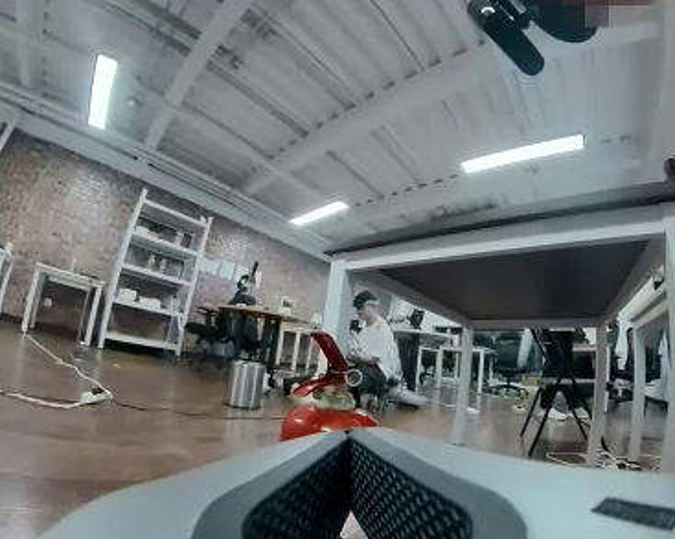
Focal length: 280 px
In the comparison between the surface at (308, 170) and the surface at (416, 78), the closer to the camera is the surface at (416, 78).
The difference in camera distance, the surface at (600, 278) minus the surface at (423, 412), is -1.7 metres.
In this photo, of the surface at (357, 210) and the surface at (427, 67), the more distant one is the surface at (357, 210).
